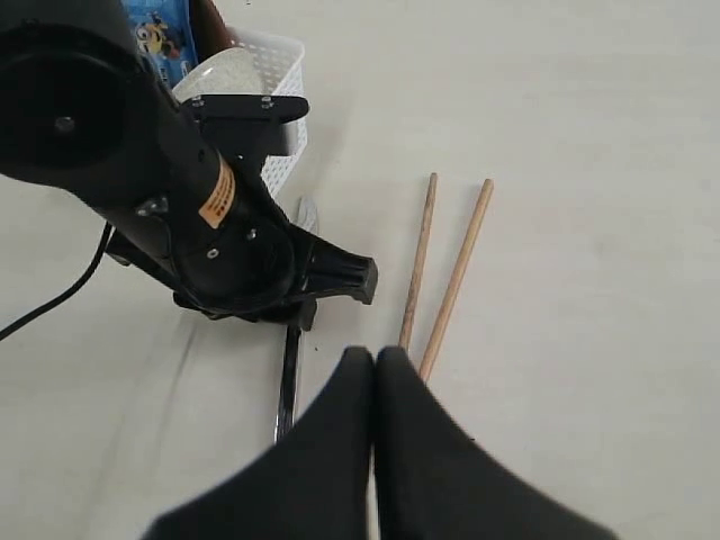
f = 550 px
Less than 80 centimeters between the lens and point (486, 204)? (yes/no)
yes

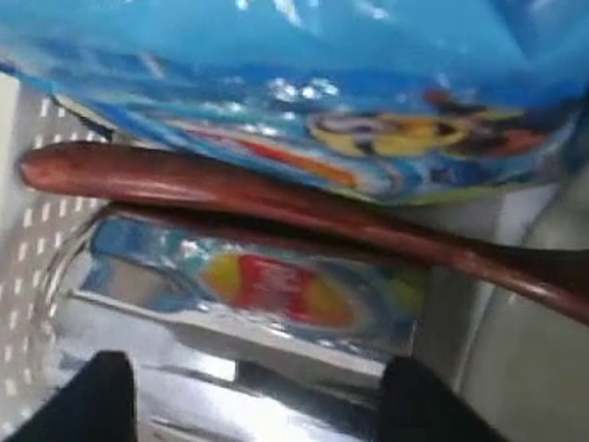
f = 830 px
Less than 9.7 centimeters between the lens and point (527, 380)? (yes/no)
no

